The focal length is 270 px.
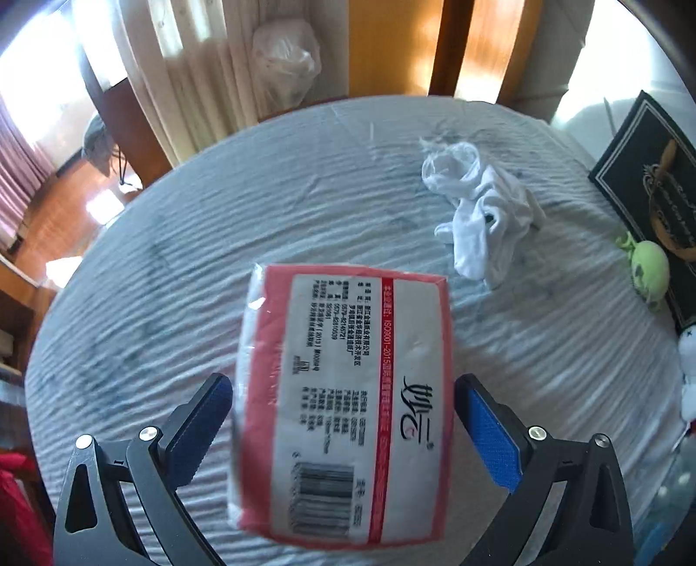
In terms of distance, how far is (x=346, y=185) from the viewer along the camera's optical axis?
0.621 feet

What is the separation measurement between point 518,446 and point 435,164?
0.192 m

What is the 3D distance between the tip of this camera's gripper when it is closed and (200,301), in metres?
0.101

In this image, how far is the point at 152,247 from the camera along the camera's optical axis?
0.172m

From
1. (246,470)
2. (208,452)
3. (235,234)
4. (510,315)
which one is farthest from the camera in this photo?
(235,234)

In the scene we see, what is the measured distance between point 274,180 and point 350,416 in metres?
0.182

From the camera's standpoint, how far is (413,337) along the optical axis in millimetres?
91

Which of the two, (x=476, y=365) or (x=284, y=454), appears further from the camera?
(x=476, y=365)

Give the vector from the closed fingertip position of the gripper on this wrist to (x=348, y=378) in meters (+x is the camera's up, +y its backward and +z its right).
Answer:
(0.010, 0.045, 0.001)

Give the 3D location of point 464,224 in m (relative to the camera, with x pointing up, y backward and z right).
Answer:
(0.044, -0.148, 0.074)

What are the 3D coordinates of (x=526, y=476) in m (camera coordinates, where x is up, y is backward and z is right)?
(-0.047, -0.046, 0.048)

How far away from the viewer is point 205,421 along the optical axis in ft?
0.265

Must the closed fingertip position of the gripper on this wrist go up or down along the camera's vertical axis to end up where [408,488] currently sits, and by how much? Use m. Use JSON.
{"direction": "down", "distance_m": 0.026}

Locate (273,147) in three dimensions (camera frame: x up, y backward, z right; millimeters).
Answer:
(136, -213, -63)

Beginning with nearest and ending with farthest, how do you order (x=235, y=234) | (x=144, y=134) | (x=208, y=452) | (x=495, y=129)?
(x=208, y=452)
(x=235, y=234)
(x=495, y=129)
(x=144, y=134)

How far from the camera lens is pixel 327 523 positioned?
6.3cm

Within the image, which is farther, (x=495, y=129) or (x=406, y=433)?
(x=495, y=129)

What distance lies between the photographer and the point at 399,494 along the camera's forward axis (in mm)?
68

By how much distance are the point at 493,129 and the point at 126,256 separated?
40.4cm

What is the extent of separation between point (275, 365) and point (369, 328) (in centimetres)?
3.4

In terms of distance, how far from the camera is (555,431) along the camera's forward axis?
11.4 centimetres

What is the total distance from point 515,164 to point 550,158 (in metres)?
0.089

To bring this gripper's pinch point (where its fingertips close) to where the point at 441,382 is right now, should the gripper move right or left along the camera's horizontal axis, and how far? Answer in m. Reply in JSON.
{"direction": "right", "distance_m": 0.033}

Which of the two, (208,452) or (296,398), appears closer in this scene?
(296,398)

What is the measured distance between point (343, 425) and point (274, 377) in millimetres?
27

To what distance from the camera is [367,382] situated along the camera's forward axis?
84mm

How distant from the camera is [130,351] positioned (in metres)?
0.139
